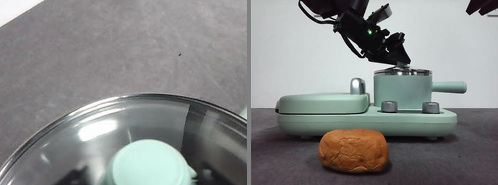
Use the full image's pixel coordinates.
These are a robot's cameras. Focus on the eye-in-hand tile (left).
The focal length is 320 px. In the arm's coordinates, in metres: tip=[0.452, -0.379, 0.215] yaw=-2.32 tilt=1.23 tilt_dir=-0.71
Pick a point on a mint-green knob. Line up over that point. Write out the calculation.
Mint-green knob: at (148, 180)
Going straight down, the gripper lands at: (145, 173)
Offset right in the image ≈ 0.002 m
Offset up in the image ≈ -0.009 m
Image right, in the arm's axes = (cos(yaw), sin(yaw)) = (cos(-2.32), sin(-2.32)) = (-0.681, -0.732)
Image up, in the arm's axes = (-sin(yaw), cos(yaw)) = (0.732, -0.681)
Move = offset right · image right + offset up · image up = 0.002 · (-0.681, -0.732) + (-0.009) · (0.732, -0.681) = (-0.008, 0.005) m
Goal = tip + move = (0.452, -0.379) + (-0.008, 0.005) = (0.444, -0.374) m
Distance to move = √((-0.008)² + 0.005²) = 0.009 m
Lined up already (within 0.02 m)? 0.009 < 0.02, so yes
